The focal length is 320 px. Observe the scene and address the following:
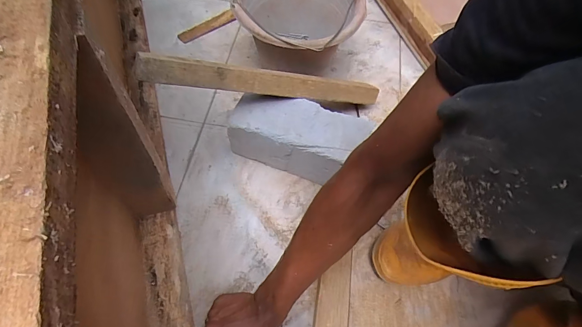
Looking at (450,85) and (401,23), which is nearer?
(450,85)

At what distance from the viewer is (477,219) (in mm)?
197

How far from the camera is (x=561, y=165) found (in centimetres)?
15.6

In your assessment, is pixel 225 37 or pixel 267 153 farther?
pixel 225 37

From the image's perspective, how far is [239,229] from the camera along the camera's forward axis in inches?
21.74

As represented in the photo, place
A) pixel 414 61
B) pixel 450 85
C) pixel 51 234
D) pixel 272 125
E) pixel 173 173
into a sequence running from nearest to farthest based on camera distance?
1. pixel 51 234
2. pixel 450 85
3. pixel 272 125
4. pixel 173 173
5. pixel 414 61

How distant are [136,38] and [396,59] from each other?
60.7 centimetres

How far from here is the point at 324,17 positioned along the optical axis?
2.400 feet

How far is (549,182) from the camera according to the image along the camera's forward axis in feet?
0.520

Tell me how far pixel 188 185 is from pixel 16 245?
18.29 inches

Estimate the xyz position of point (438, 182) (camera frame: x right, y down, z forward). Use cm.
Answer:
(10.2, 1.3, 22.3)

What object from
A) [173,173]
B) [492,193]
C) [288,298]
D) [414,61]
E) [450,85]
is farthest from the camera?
[414,61]

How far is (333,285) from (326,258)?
11.1cm

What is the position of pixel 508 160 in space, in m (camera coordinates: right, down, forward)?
(0.115, -0.002, 0.170)

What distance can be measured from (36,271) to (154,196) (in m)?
0.348

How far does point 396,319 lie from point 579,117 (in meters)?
0.425

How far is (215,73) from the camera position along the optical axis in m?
0.476

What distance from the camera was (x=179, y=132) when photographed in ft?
2.128

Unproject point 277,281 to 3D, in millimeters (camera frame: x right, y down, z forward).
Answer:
(-17, 148, 404)

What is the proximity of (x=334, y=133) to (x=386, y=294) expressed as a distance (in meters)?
0.271

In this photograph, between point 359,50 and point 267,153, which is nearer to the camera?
point 267,153

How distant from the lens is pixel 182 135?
644 millimetres

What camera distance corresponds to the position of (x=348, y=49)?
762 millimetres
